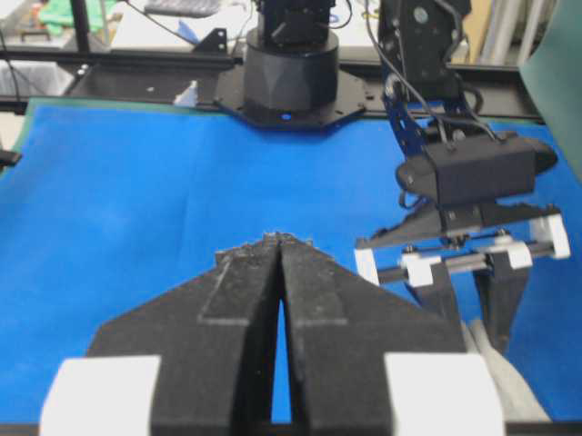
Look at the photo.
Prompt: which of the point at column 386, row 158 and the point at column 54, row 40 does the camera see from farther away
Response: point at column 54, row 40

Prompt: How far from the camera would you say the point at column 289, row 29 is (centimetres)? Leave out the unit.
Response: 71.7

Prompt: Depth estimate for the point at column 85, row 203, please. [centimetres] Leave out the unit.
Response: 61.6

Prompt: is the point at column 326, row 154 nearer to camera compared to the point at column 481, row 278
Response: no

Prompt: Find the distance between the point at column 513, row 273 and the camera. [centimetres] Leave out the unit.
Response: 40.3

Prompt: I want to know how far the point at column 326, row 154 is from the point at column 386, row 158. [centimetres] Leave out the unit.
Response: 7.3

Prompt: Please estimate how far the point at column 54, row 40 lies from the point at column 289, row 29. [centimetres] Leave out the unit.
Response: 224.6

